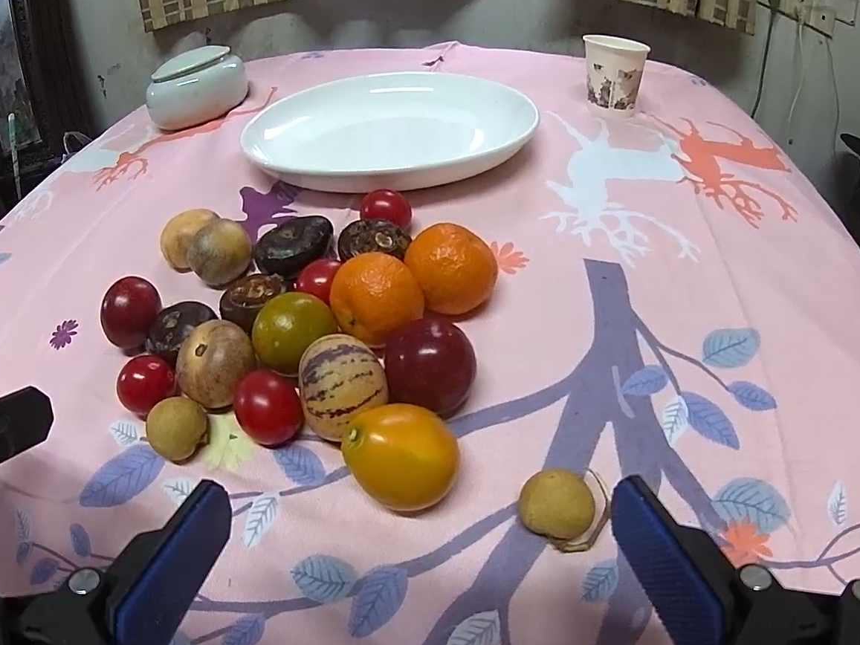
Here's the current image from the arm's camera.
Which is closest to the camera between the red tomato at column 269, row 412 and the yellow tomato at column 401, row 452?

the yellow tomato

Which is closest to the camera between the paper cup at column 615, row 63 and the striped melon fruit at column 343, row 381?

the striped melon fruit

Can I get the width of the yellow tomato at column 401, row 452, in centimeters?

3.6 cm

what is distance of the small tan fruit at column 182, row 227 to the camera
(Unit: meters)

0.262 m

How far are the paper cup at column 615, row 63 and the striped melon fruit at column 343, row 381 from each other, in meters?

0.425 m

